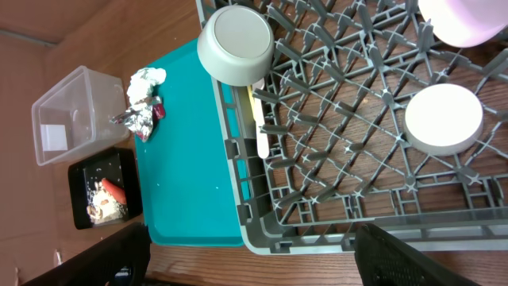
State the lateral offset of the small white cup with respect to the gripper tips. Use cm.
17.3 centimeters right.
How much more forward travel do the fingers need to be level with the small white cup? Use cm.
Approx. 14.8 centimeters.
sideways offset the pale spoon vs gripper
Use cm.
0.8 centimeters right.
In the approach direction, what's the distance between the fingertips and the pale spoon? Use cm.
Approx. 31.2 centimeters.
